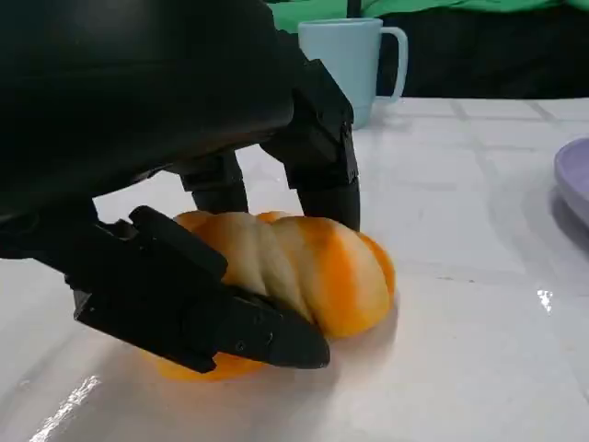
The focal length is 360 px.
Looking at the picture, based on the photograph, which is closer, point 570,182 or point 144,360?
point 144,360

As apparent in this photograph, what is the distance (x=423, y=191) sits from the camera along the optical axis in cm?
25.7

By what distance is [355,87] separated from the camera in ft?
1.23

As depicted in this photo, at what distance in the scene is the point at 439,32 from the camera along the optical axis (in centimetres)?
62.3

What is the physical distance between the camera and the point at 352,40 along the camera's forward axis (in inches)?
13.87

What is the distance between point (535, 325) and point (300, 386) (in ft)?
0.33

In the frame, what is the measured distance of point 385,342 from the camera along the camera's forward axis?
14.7 cm

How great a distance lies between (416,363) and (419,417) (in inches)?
0.86

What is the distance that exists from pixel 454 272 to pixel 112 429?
0.16 meters

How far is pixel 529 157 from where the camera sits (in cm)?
30.1

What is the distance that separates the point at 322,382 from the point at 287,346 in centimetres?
3.7

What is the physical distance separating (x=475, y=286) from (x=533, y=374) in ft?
0.15

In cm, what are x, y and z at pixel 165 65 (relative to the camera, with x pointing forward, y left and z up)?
(6.3, 2.3, 2.7)

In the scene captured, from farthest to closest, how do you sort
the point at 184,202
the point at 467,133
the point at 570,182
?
the point at 467,133 → the point at 184,202 → the point at 570,182

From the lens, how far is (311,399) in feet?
0.42

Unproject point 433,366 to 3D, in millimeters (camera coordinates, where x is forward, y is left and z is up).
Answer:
(136, -50, -54)

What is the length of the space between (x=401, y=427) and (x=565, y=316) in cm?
9.2

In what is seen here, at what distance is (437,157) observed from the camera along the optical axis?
30.7 centimetres

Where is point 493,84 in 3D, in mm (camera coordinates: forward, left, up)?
(641, -347, 248)

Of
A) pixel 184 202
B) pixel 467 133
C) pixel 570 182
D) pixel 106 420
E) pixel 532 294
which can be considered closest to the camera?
pixel 106 420

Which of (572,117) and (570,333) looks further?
(572,117)

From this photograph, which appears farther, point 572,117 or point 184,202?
point 572,117

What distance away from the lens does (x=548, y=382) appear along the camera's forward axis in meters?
0.13
